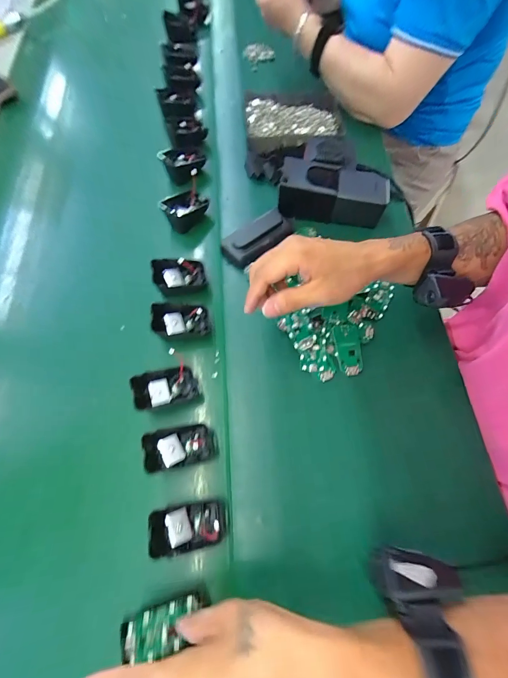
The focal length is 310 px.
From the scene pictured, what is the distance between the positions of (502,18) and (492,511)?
2.482 ft

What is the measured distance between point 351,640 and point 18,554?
0.56m

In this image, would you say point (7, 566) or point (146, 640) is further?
point (7, 566)

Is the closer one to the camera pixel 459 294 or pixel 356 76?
pixel 459 294

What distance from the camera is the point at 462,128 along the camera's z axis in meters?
0.66

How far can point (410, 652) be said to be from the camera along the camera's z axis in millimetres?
189

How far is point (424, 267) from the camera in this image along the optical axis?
1.056 feet

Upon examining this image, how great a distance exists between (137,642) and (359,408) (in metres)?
0.33

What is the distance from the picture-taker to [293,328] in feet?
1.29

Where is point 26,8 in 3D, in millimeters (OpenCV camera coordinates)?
(-506, -745, 777)

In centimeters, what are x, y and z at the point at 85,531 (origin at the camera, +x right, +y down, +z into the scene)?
(-30.2, 35.3, 58.1)

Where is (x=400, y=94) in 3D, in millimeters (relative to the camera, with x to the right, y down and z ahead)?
(256, -419, 533)

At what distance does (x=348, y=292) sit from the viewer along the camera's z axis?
0.30 meters

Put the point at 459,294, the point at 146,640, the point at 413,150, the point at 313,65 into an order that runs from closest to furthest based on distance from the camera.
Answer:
1. the point at 146,640
2. the point at 459,294
3. the point at 313,65
4. the point at 413,150

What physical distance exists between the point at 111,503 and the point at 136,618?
39.5cm

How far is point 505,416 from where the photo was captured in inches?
11.52

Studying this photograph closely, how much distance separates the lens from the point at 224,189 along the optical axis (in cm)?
52.5

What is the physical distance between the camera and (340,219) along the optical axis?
469mm

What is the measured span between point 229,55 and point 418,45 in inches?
15.10

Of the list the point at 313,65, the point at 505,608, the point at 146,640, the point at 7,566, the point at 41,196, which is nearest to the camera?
the point at 505,608

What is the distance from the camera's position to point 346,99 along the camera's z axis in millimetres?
557

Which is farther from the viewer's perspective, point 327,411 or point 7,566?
point 7,566

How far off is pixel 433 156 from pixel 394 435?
646mm
